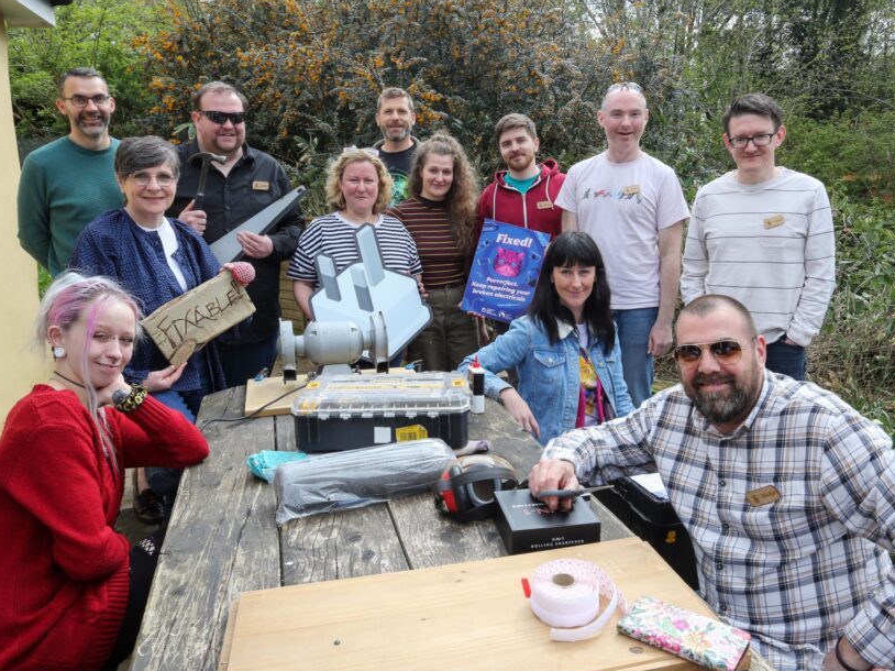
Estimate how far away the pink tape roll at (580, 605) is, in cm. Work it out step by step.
Edge pixels: (548, 561), (599, 635)
Actual span ≈ 15.3 cm
Span in pixels = √((599 - 548)² + (635 - 561)²) = 90 px
Focal length ≈ 700 px
Depth = focal length · actual span / span in pixels = 700 · 15.3 / 90 = 119.0 cm
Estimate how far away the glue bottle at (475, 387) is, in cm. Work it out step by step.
Edge pixels: (476, 354), (477, 414)
Actual span ≈ 20.8 cm
Span in pixels = √((477 - 476)² + (414 - 354)²) = 60 px
Depth = focal length · actual span / span in pixels = 700 · 20.8 / 60 = 242.7 cm
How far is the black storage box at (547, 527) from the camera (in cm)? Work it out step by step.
Edge pixels: (498, 530), (598, 516)
Actual span ≈ 22.0 cm
Span in pixels = √((598 - 498)² + (530 - 516)²) = 101 px
Depth = focal length · actual span / span in pixels = 700 · 22.0 / 101 = 152.5 cm
